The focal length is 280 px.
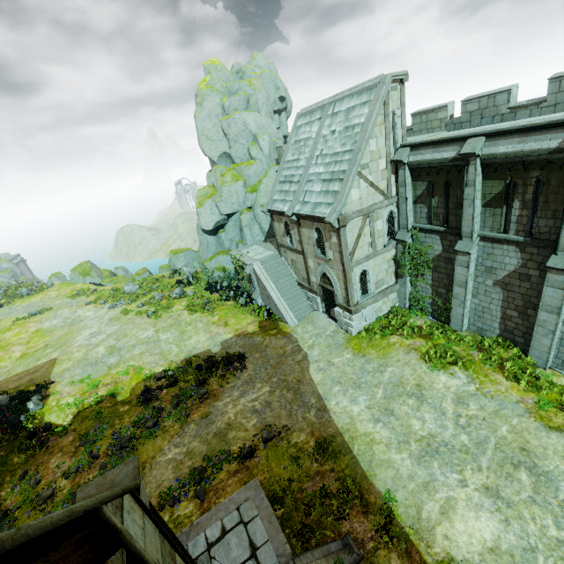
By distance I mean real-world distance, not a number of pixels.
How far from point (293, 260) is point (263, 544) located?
16.6 m

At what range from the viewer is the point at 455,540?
8.30 meters

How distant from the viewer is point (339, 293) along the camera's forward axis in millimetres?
17797

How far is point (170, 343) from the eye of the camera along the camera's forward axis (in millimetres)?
21344

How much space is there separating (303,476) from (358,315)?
9.21 m

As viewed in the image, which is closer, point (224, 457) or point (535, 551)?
point (535, 551)

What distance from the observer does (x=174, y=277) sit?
3166 centimetres

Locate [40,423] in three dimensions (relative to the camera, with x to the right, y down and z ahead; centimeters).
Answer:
(-1347, 791, 1577)

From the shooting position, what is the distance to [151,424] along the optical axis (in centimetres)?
1483

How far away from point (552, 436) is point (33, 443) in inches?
931

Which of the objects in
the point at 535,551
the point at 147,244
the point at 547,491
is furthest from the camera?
the point at 147,244

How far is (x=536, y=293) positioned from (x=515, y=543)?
9.39 meters

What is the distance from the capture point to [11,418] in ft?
50.6

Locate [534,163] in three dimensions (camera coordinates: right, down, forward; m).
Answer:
(9.78, -4.59, 10.92)

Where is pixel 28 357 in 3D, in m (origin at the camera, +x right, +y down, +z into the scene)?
(-20.24, 6.02, 22.53)

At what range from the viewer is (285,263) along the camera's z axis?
23.3 m

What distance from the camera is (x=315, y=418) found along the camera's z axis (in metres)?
13.3

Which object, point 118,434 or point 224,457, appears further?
point 118,434

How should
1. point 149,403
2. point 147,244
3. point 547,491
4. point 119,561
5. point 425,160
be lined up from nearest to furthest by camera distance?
1. point 119,561
2. point 547,491
3. point 425,160
4. point 149,403
5. point 147,244

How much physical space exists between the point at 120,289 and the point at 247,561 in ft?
99.5

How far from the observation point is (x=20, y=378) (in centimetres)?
1992

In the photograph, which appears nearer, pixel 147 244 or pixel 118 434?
pixel 118 434

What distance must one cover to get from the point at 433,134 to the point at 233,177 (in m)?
17.2
